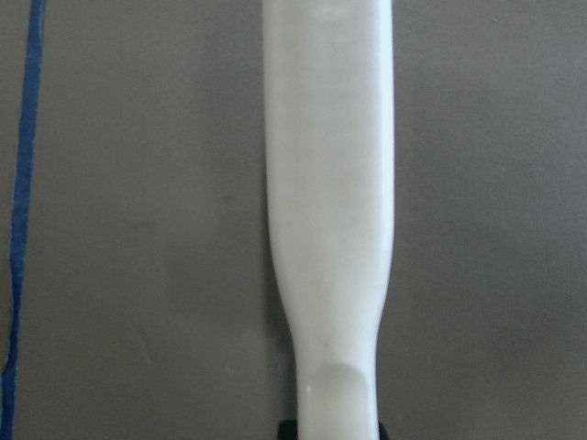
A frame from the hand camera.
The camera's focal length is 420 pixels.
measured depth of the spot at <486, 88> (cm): 22.6
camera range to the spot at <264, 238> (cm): 23.0
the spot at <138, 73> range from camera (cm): 23.7
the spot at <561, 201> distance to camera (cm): 22.2
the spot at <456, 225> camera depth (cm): 22.5
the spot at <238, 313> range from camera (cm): 22.9
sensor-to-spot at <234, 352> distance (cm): 22.9
